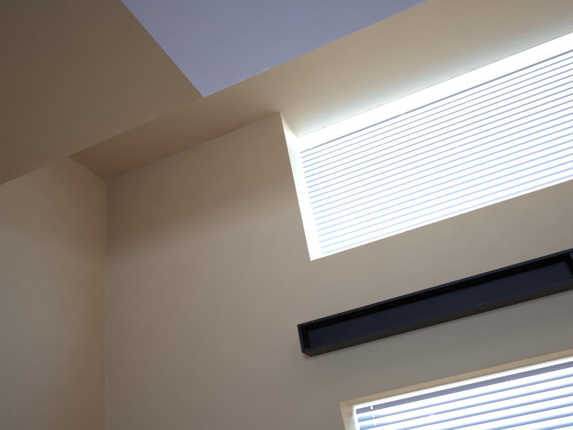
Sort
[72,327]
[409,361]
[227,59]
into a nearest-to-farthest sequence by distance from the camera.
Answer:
[227,59], [409,361], [72,327]

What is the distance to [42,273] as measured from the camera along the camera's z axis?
416cm

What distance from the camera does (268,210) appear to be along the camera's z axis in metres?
4.50

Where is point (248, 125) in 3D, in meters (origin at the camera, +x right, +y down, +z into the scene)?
(-0.38, -1.03, 4.98)

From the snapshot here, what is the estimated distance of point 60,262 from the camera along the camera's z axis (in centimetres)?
440

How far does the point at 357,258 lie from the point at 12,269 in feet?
8.95

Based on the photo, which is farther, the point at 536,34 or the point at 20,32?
the point at 536,34

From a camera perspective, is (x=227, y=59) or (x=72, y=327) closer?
(x=227, y=59)

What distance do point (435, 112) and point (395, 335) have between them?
2196 millimetres

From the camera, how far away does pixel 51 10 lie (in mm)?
2304

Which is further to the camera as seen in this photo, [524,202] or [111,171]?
[111,171]

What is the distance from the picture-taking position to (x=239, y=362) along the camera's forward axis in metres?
4.05

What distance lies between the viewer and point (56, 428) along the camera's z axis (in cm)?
380

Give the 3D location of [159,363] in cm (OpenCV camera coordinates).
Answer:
(-110, 118, 432)

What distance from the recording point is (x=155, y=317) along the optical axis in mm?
4522

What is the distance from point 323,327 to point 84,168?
10.00ft

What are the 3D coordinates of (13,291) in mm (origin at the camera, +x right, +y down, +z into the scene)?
(-2104, 493, 3827)

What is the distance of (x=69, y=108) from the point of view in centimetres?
286

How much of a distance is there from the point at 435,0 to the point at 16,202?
382 centimetres

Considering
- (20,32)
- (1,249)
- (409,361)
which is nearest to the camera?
(20,32)

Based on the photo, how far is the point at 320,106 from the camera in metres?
4.91

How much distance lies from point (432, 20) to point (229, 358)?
3.30 m

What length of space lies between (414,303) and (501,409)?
0.95 meters
